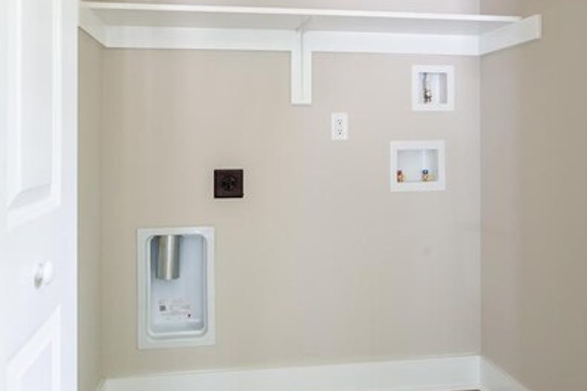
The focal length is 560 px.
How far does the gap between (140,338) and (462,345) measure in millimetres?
1320

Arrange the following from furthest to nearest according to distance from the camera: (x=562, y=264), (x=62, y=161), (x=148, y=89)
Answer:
(x=148, y=89) > (x=562, y=264) > (x=62, y=161)

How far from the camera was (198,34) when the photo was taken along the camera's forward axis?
84.7 inches

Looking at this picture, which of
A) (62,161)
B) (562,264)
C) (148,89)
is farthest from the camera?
(148,89)

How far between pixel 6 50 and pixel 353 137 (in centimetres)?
162

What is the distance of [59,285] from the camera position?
1.07m

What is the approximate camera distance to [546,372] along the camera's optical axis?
1928 mm

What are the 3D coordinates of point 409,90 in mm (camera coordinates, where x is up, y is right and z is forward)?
(440, 487, 2285)

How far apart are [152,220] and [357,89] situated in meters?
0.97

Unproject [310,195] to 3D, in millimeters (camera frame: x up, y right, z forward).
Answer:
(3, 72, 2273)

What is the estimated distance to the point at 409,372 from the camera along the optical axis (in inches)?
93.2

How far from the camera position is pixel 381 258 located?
7.66 ft

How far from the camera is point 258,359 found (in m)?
2.31

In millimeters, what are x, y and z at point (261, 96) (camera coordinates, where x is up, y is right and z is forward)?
(396, -124, 2213)

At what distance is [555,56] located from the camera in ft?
5.84

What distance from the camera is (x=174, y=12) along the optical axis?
1.92 meters

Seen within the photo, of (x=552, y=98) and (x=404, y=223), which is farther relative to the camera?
(x=404, y=223)

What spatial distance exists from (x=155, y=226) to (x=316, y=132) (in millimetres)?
728

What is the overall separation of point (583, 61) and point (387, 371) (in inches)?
56.5

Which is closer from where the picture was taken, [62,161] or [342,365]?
[62,161]

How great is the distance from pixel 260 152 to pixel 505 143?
972 millimetres

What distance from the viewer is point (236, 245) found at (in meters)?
2.26
